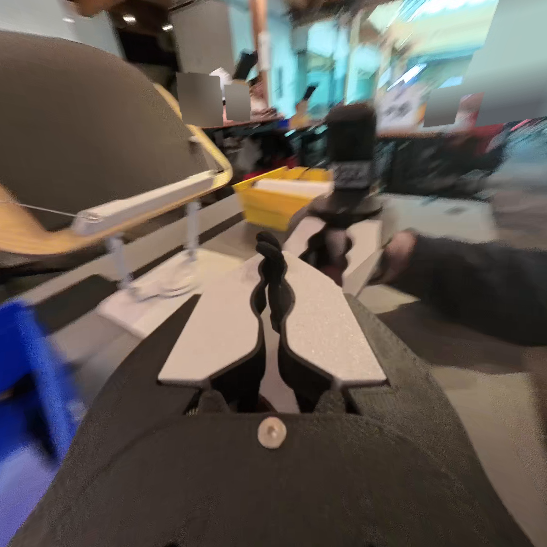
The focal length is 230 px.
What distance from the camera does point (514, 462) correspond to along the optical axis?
0.629 ft

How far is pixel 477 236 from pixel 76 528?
0.659 meters

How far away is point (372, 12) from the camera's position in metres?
4.870

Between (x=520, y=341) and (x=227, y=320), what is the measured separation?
0.373m

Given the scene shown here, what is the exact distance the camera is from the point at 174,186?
0.316 metres

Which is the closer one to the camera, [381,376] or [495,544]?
[495,544]

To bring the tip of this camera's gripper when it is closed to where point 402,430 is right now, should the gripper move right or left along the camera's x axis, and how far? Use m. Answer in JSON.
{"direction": "right", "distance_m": 0.029}

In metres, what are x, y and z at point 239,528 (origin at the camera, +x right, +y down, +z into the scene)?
(-0.006, 0.042, 0.038)

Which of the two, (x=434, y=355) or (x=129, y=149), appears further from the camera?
(x=129, y=149)

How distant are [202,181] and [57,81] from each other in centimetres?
21.6

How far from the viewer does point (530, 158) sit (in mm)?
3602

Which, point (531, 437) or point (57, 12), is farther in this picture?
point (57, 12)

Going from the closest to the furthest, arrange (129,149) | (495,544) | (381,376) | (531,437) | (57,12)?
1. (495,544)
2. (381,376)
3. (531,437)
4. (129,149)
5. (57,12)

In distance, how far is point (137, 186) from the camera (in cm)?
30.1

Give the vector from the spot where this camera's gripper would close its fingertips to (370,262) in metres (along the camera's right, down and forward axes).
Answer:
(0.071, 0.002, 0.025)

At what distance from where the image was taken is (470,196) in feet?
7.388

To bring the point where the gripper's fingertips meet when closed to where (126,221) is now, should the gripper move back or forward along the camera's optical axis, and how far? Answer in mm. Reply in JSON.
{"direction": "forward", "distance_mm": 136}

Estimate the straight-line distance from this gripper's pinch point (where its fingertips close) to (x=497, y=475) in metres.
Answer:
0.255

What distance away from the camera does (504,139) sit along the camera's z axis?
1.849 metres

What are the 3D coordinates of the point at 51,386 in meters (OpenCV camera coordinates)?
(-0.175, 0.089, 0.182)

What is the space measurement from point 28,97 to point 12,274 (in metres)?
1.917

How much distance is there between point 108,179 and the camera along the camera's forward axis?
28.2 centimetres

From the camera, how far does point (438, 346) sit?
0.285m

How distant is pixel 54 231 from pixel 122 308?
18.4cm

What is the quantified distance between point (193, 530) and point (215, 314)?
5.5cm

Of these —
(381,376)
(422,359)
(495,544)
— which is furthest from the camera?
(422,359)

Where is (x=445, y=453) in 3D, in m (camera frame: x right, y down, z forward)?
(0.037, 0.038, 0.049)
